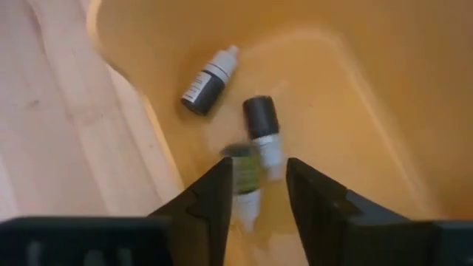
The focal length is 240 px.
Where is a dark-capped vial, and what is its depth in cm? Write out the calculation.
Position in the image: (263, 133)
Endpoints: (256, 96), (274, 180)
Apparent span = √((274 − 256)² + (180 − 96)²) = 86 px
Actual span ≈ 5.3 cm
Distance from the camera = focal length × actual span ÷ apparent span = 240 × 5.3 ÷ 86 = 14.8 cm
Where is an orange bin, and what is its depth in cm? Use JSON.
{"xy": [333, 74], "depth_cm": 16.0}
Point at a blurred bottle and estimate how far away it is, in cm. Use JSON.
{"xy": [245, 177], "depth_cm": 13.3}
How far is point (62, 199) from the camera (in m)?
0.149
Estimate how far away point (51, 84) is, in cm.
16.2
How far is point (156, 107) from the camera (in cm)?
11.0
